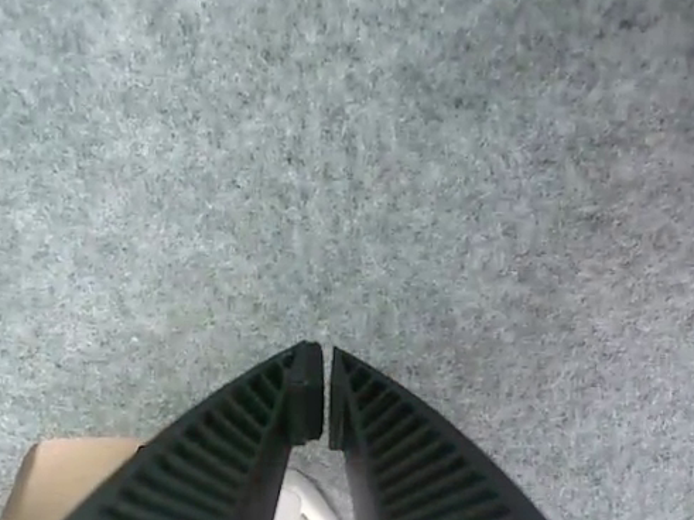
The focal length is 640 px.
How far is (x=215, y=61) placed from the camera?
0.652 feet

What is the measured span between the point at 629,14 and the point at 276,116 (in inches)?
4.38

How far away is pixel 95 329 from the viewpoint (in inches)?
9.32

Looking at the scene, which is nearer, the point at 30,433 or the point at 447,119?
the point at 447,119

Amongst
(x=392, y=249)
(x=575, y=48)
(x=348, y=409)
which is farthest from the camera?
(x=392, y=249)

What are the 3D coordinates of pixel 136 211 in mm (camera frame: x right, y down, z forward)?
(-71, -17, 219)

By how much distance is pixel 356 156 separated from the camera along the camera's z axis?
20.8cm

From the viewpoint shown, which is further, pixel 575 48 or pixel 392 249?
pixel 392 249

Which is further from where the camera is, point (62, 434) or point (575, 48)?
point (62, 434)

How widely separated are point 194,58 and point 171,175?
0.039m

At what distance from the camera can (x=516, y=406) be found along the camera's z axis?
0.791ft

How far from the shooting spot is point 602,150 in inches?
8.03

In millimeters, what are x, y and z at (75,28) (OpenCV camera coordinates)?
(-82, -70, 197)

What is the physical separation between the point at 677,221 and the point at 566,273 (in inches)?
1.58

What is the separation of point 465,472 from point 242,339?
0.150 m

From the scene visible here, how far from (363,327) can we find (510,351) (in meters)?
0.055

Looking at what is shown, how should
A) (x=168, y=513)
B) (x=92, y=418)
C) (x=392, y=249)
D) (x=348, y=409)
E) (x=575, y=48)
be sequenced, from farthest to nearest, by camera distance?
(x=92, y=418) → (x=392, y=249) → (x=575, y=48) → (x=348, y=409) → (x=168, y=513)

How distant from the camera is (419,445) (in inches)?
4.01

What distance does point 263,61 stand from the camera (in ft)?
0.649

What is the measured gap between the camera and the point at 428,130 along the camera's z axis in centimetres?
20.3

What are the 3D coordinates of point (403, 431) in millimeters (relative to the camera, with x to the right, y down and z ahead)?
(10, 29, 107)

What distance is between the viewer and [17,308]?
23.5 centimetres

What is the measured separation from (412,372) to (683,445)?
0.365ft
